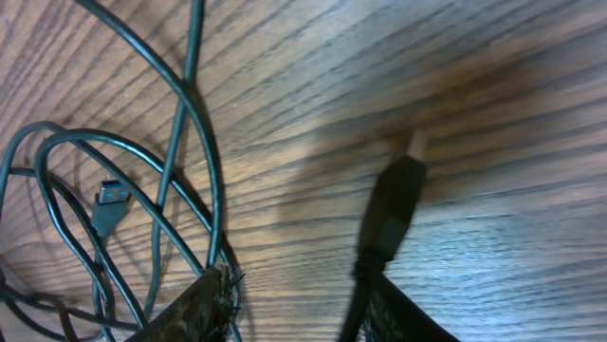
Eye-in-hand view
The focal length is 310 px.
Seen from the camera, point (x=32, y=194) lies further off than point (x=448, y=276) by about 9cm.
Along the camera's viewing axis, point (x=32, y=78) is 16cm out.
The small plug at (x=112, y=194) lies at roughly 16cm from the camera.
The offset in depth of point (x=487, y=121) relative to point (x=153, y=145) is -5cm.
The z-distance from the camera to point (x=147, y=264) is 18cm.
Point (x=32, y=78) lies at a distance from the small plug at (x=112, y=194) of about 7cm.
